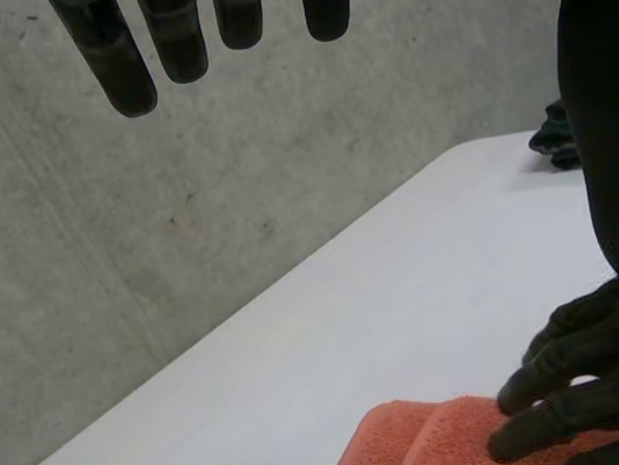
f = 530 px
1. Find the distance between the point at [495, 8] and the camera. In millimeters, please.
Roughly 1067 mm
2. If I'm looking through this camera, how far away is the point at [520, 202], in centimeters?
Roughly 62.7 cm
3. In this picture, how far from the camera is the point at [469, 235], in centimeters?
Roughly 61.5 cm
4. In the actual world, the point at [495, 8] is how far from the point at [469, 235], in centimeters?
Roughly 67.8 cm
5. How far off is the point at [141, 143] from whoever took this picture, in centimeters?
Roughly 66.3 cm
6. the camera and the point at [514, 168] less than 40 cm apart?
No
